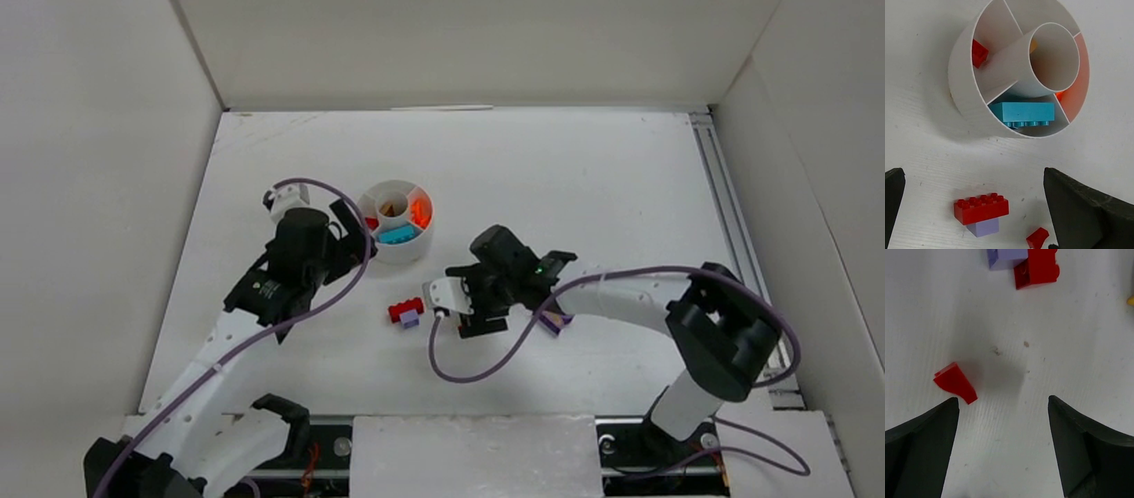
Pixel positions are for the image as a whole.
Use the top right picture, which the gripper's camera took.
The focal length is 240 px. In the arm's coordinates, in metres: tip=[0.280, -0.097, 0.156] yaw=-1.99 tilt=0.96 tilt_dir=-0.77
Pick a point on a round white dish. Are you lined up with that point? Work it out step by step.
Round white dish: at (962, 90)
Spot straight below the gripper: (922, 160)
Error right in the picture: about 0.025 m
Error up in the picture: about 0.071 m
Picture right, in the arm's axes = (cos(yaw), sin(yaw)) = (cos(-1.99), sin(-1.99)) = (-0.407, -0.913)
Picture up, in the arm's axes = (-sin(yaw), cos(yaw)) = (0.913, -0.407)
Move = error right * picture right + error up * picture up = 0.025 * (-0.407, -0.913) + 0.071 * (0.913, -0.407) = (0.055, -0.052) m
New position = tip + move = (0.280, -0.097) + (0.055, -0.052) = (0.335, -0.149) m
Distance to move = sqrt(0.055^2 + (-0.052)^2) = 0.076 m
Lined up (within 0.02 m)? 0.076 >= 0.02, so no
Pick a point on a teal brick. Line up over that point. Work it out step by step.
Teal brick: at (1022, 113)
Spot straight below the gripper: (922, 160)
Error right in the picture: about 0.078 m
Error up in the picture: about 0.049 m
Picture right, in the arm's axes = (cos(yaw), sin(yaw)) = (cos(-1.99), sin(-1.99)) = (-0.407, -0.913)
Picture up, in the arm's axes = (-sin(yaw), cos(yaw)) = (0.913, -0.407)
Move = error right * picture right + error up * picture up = 0.078 * (-0.407, -0.913) + 0.049 * (0.913, -0.407) = (0.013, -0.091) m
New position = tip + move = (0.280, -0.097) + (0.013, -0.091) = (0.293, -0.188) m
Distance to move = sqrt(0.013^2 + (-0.091)^2) = 0.092 m
Lined up already (within 0.02 m)? 0.092 >= 0.02, so no
